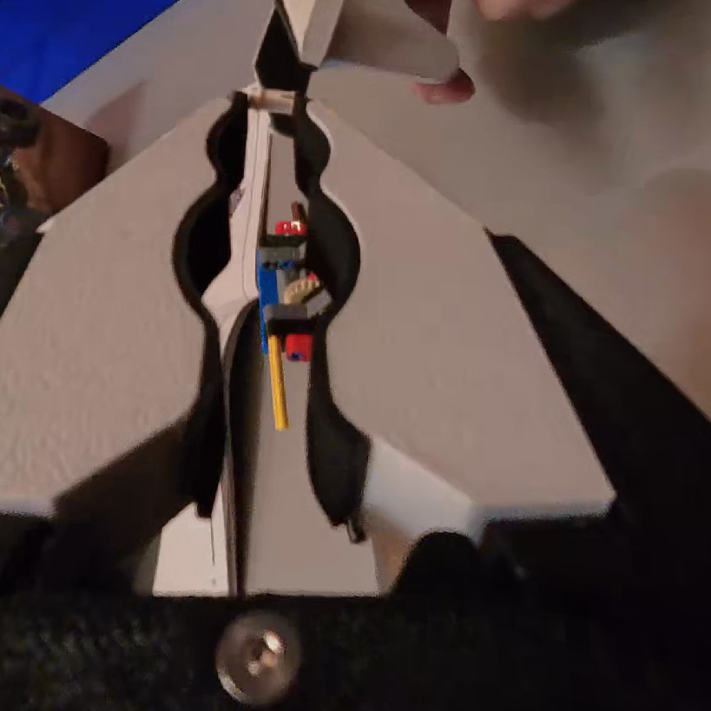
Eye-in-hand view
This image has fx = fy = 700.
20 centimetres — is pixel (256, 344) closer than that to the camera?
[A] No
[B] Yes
A
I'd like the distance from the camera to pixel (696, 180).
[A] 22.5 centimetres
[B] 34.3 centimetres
A
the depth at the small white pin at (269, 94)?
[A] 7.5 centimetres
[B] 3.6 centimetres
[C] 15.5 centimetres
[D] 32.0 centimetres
C
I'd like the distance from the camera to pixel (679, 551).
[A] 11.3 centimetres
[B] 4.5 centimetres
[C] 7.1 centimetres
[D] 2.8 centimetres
C
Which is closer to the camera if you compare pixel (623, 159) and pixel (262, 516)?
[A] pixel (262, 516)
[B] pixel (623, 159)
B
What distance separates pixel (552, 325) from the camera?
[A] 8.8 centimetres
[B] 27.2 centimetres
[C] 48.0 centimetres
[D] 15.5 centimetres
A
